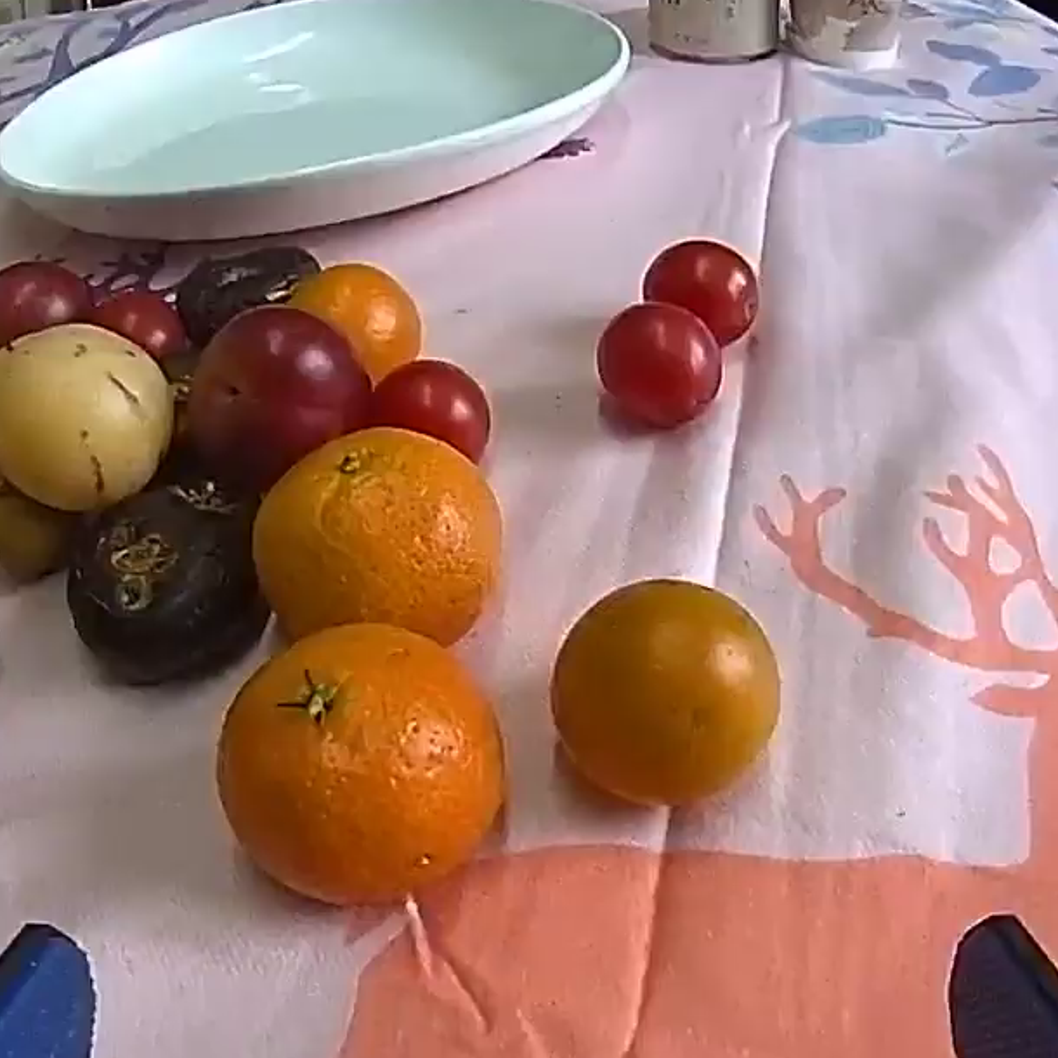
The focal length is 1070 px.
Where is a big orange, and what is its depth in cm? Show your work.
Pixel: (361, 744)
Endpoints: (228, 816), (491, 714)
Apparent size = sqrt((491 - 228)**2 + (816 - 714)**2) = 282 px
Actual size ~ 4.4 cm
Distance = focal length * actual size / apparent size = 1070 * 4.4 / 282 = 16.7 cm
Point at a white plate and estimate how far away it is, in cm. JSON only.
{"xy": [323, 110], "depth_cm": 42.0}
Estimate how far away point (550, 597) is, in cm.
21.7
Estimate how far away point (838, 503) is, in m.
0.231
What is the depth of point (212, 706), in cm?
20.2
